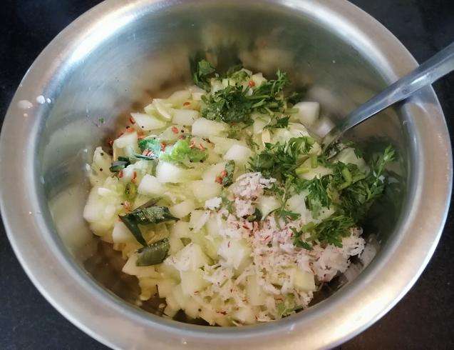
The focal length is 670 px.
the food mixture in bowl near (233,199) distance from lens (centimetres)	26.3
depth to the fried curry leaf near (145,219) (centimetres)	26.3
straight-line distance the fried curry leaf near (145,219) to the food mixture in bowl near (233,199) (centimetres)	3.5
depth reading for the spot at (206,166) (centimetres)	27.7
